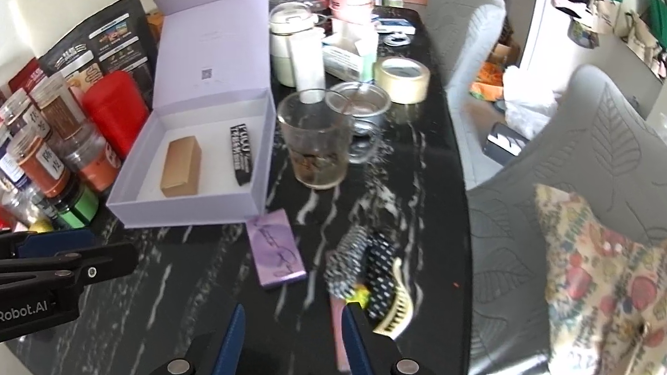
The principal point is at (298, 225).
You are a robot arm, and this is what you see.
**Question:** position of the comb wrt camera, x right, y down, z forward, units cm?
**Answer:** 10.4, 7.7, 28.0

